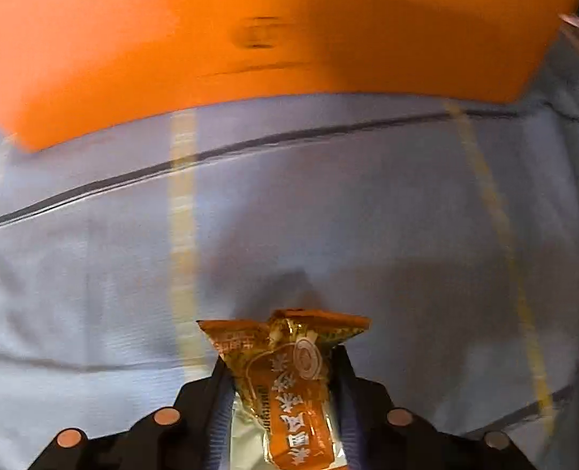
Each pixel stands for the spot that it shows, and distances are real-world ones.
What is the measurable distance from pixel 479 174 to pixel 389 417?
0.422 ft

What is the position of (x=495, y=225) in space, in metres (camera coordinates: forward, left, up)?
(0.135, -0.098, 0.007)

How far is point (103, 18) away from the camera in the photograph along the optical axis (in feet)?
0.325

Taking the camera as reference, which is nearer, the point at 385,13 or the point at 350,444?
the point at 350,444

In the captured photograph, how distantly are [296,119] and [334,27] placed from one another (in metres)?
0.051

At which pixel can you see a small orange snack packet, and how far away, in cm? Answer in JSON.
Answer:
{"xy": [287, 399], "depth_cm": 9.2}

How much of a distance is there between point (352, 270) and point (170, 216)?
0.081m

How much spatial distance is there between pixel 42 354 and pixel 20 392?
28mm

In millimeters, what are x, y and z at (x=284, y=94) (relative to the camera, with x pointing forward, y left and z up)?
(164, 2, 75)

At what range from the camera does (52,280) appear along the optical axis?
0.424ft

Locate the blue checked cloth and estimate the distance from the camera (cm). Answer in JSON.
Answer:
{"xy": [73, 254], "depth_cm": 13.4}

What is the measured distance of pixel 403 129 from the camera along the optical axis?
0.155 m

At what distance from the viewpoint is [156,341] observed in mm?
118

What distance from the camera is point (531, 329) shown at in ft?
0.377

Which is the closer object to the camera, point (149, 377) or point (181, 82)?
point (149, 377)

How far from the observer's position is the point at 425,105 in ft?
0.531

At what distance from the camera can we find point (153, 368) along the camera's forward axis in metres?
0.114

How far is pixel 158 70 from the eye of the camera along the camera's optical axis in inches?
5.34

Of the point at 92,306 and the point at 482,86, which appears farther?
the point at 482,86
